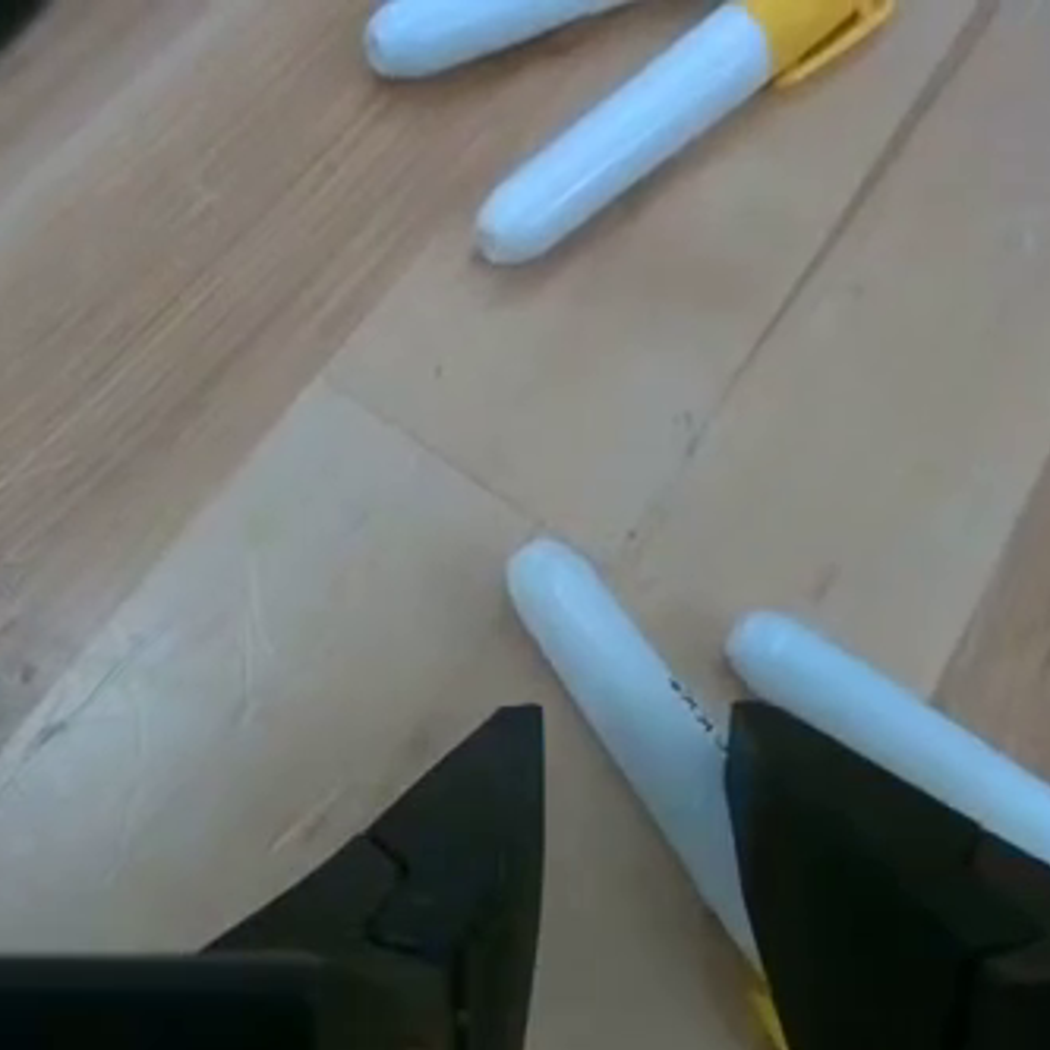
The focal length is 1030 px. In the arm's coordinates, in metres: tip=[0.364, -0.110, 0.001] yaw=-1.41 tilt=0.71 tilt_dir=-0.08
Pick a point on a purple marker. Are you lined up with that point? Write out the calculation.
Purple marker: pixel (793, 666)
Going straight down, the gripper lands at: (629, 765)
Offset right in the image ~ 0.018 m
Offset up in the image ~ 0.011 m
Image right, in the arm's axes = (cos(yaw), sin(yaw)) = (cos(-1.41), sin(-1.41)) = (0.160, -0.987)
Image up, in the arm's axes = (-sin(yaw), cos(yaw)) = (0.987, 0.160)
Move = offset right * image right + offset up * image up = 0.018 * (0.160, -0.987) + 0.011 * (0.987, 0.160) = (0.014, -0.016) m
Goal = tip + move = (0.364, -0.110) + (0.014, -0.016) = (0.378, -0.126) m
Distance to move = sqrt(0.014**2 + (-0.016)**2) = 0.021 m
Lined up (within 0.02 m)? 0.021 >= 0.02, so no
